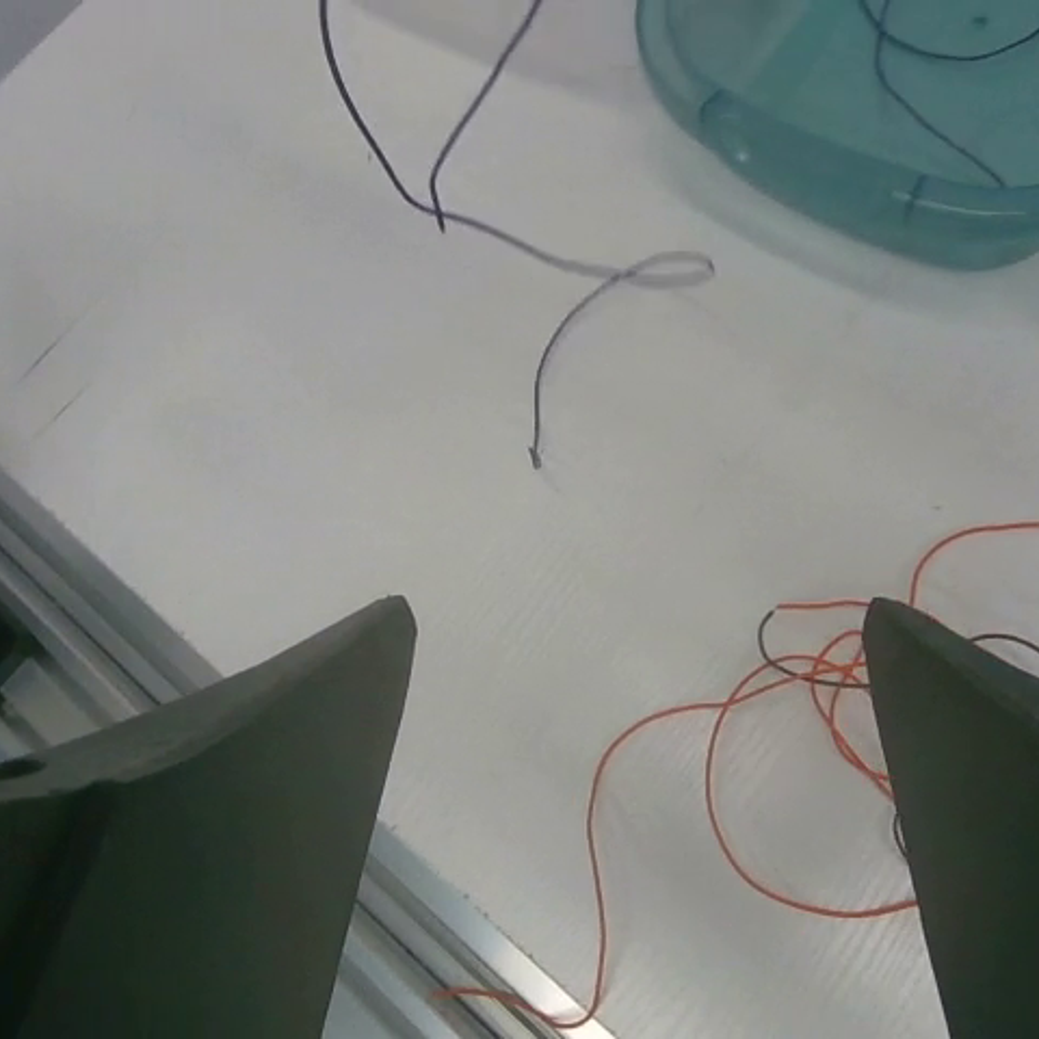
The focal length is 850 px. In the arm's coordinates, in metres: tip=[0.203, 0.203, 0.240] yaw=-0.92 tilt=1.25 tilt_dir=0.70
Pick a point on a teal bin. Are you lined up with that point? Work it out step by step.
Teal bin: at (947, 130)
Spot straight below the gripper: (720, 761)
Gap right in the picture: about 0.130 m
Gap up in the picture: about 0.316 m
Picture right, in the arm's axes = (cos(yaw), sin(yaw)) = (cos(-0.92), sin(-0.92)) = (0.606, -0.796)
Picture up, in the arm's axes = (-sin(yaw), cos(yaw)) = (0.796, 0.606)
Move = gap right * picture right + gap up * picture up = 0.130 * (0.606, -0.796) + 0.316 * (0.796, 0.606) = (0.330, 0.088) m
Target = tip + move = (0.203, 0.203) + (0.330, 0.088) = (0.533, 0.291) m
Length of the move = sqrt(0.330^2 + 0.088^2) = 0.342 m
Lined up (within 0.02 m)? 0.342 >= 0.02, so no
